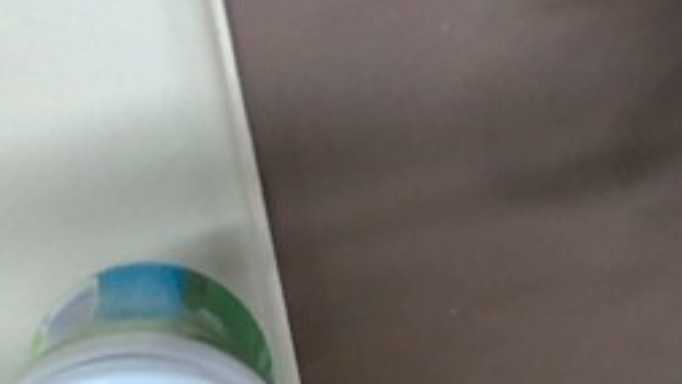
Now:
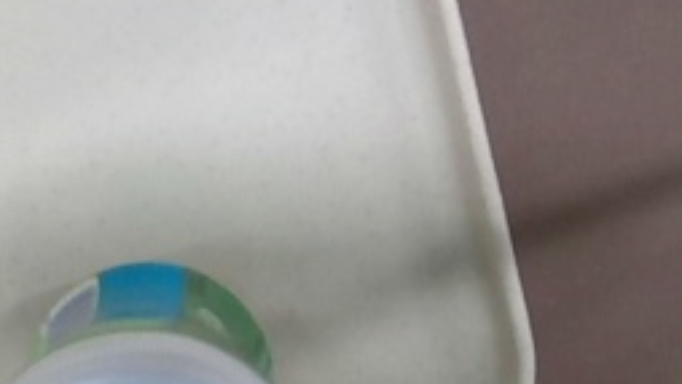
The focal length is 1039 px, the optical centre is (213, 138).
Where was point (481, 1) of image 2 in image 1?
[312, 288]
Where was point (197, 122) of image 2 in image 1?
hidden
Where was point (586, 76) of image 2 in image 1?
[383, 341]
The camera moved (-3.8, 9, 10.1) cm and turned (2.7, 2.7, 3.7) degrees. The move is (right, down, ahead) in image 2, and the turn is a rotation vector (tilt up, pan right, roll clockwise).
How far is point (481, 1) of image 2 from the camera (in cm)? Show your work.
Same point in image 1: (312, 288)
Lens distortion: small
With the camera's turn undone = (312, 288) rotated by (-2.7, -2.7, -3.7) degrees = (274, 333)
Parallax in y = 333 − 1 = 332 px
Pixels from centre = 333 − 138 = 195 px
Depth = (focal length × move down − pixels from centre × move ahead) ÷ parallax = (1039 × 9 − 195 × 10.1) ÷ 332 = (9351 − 1969.5) ÷ 332 = 7381.5 ÷ 332 = 22.2 cm
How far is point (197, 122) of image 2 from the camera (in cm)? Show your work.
Same point in image 1: hidden, so can't triangulate
Depth ≈ 22.1 cm
